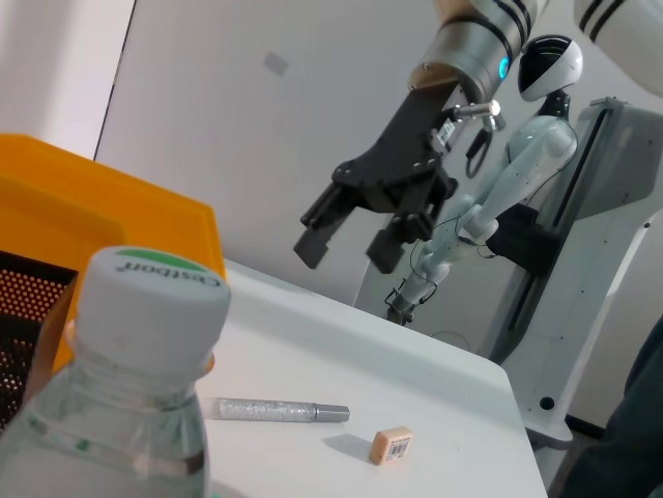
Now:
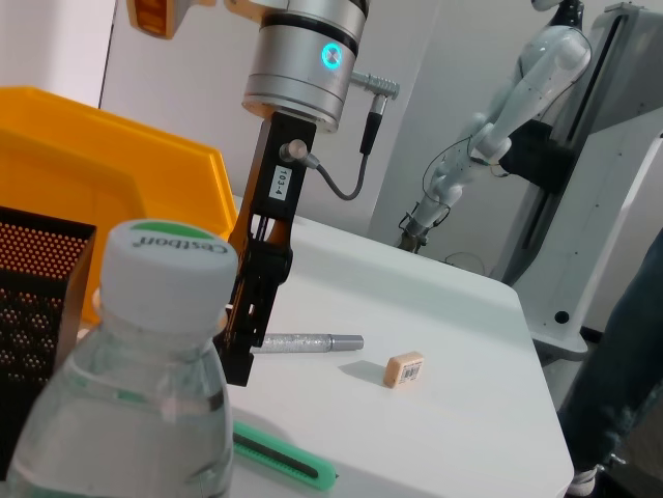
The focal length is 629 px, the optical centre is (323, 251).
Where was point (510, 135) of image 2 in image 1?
[497, 217]
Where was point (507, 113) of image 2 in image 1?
[494, 196]
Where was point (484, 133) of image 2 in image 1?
[472, 214]
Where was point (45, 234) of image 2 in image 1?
[23, 277]
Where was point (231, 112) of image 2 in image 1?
[225, 176]
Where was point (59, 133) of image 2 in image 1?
[49, 182]
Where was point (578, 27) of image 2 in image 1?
[565, 118]
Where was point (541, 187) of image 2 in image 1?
[527, 270]
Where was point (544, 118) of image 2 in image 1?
[530, 203]
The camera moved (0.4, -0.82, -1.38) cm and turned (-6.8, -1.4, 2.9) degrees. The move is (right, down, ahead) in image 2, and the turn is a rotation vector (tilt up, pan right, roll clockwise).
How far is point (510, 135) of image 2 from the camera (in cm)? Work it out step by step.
Match in image 1: (497, 217)
Lens distortion: small
With the camera's turn undone = (497, 217) rotated by (6.8, 1.4, -2.9) degrees = (512, 131)
Shift in y = 131 - 135 = -4 px, too small to triangulate
Depth by eye ≈ 188.3 cm
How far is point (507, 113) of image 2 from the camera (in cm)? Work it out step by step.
Match in image 1: (494, 196)
Lens distortion: small
With the camera's turn undone = (494, 196) rotated by (6.8, 1.4, -2.9) degrees = (509, 110)
Shift in y = 110 - 113 = -3 px, too small to triangulate
Depth by eye ≈ 182.4 cm
